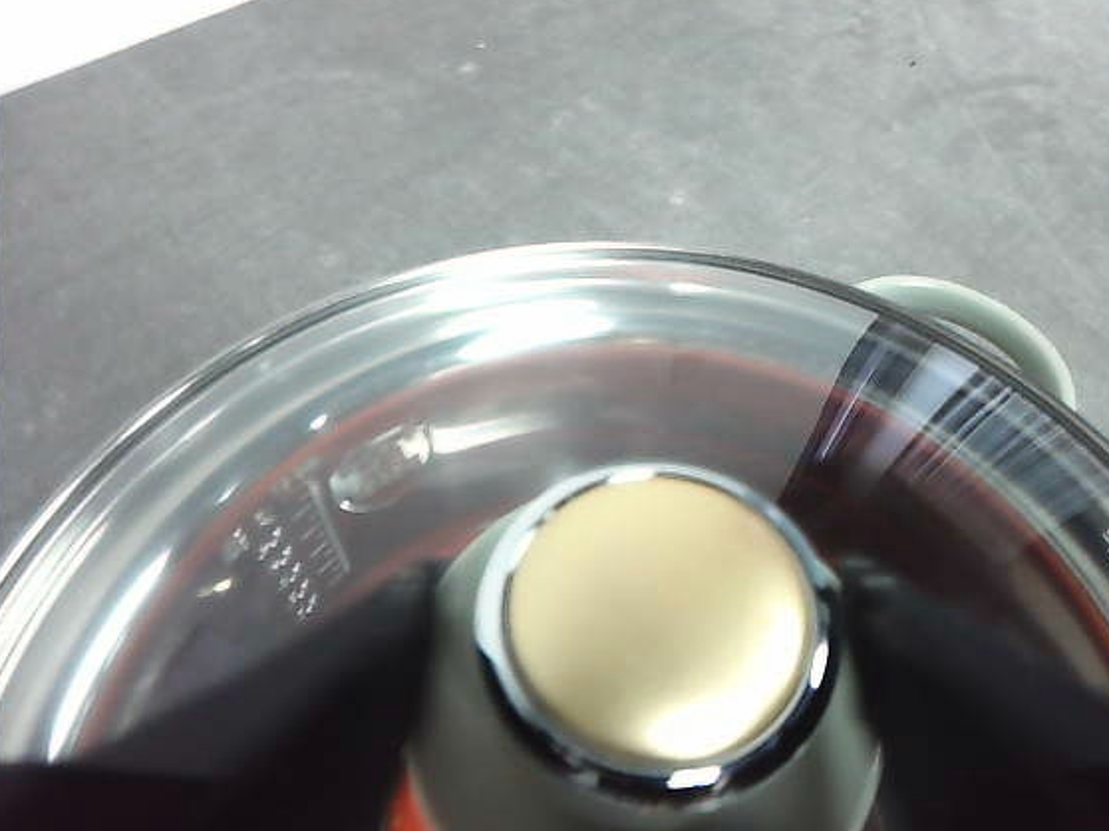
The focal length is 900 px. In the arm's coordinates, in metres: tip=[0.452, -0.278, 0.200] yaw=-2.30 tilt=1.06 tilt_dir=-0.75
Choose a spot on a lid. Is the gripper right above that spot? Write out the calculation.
Lid: pixel (340, 452)
Spot straight below the gripper: (640, 585)
Offset right in the image ≈ -0.067 m
Offset up in the image ≈ 0.062 m
Image right, in the arm's axes = (cos(yaw), sin(yaw)) = (cos(-2.30), sin(-2.30)) = (-0.666, -0.746)
Image up, in the arm's axes = (-sin(yaw), cos(yaw)) = (0.746, -0.666)
Move = offset right × image right + offset up × image up = -0.067 × (-0.666, -0.746) + 0.062 × (0.746, -0.666) = (0.091, 0.009) m
Target = tip + move = (0.452, -0.278) + (0.091, 0.009) = (0.543, -0.269) m
Distance to move = √(0.091² + 0.009²) = 0.091 m
Lined up (within 0.02 m)? 0.091 ≥ 0.02, so no
